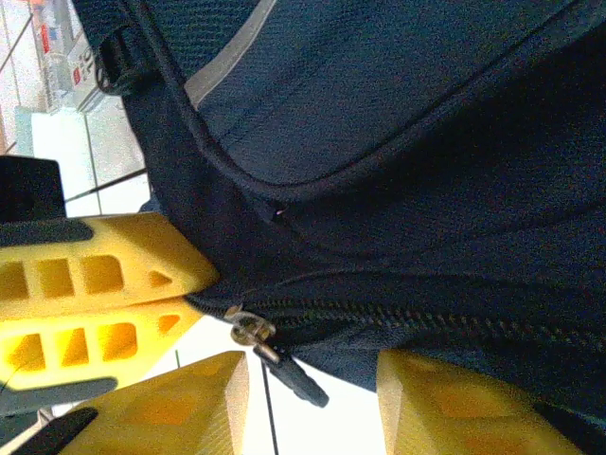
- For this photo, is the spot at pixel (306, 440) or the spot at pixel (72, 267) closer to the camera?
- the spot at pixel (72, 267)
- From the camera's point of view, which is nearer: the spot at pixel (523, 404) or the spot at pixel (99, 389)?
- the spot at pixel (523, 404)
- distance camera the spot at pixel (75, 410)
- approximately 0.065 meters
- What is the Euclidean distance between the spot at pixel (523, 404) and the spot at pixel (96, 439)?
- approximately 0.070 meters
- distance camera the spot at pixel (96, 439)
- approximately 0.057 meters
